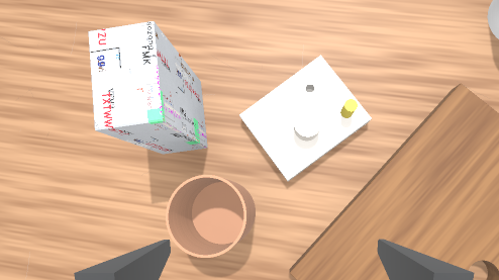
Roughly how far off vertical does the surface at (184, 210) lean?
1 deg.
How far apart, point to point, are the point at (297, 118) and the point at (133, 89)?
0.10 m.
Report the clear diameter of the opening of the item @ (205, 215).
0.05 m.
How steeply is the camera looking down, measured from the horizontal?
76 deg.
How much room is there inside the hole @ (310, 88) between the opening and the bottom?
0.01 m.
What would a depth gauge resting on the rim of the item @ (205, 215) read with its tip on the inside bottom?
0.04 m.
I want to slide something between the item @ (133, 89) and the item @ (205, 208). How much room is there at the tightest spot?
0.03 m.
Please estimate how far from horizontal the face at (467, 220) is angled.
0 deg.
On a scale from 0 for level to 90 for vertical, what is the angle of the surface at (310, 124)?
0 deg.
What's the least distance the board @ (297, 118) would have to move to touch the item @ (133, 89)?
0.03 m.
